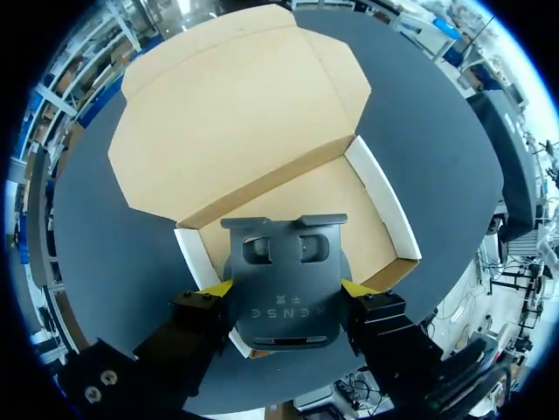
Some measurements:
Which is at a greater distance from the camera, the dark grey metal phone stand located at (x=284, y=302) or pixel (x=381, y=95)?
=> pixel (x=381, y=95)
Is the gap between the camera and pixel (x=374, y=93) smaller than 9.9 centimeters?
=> No.
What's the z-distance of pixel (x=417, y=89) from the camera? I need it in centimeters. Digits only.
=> 22.4
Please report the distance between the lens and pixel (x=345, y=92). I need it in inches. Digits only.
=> 5.7
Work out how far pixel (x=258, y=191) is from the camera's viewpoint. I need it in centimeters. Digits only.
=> 18.2
